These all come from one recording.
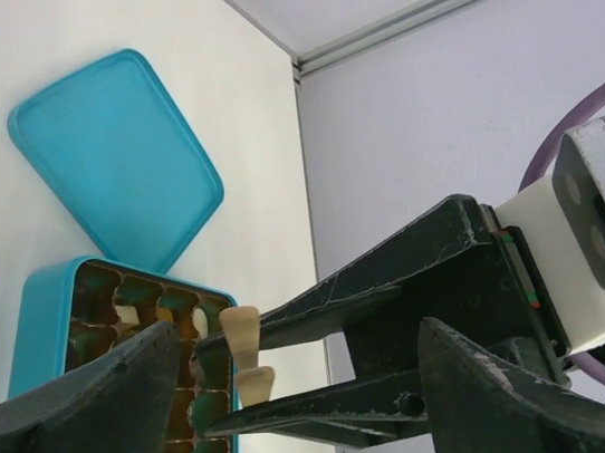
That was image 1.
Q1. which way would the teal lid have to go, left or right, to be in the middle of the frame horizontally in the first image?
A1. right

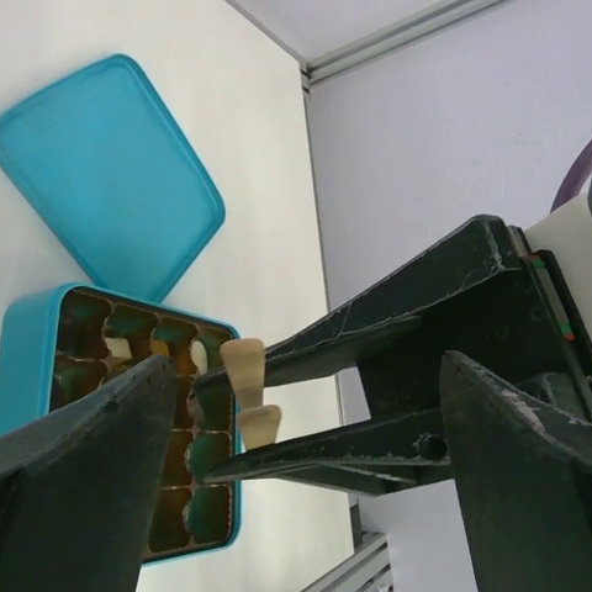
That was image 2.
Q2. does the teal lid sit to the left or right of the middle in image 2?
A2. left

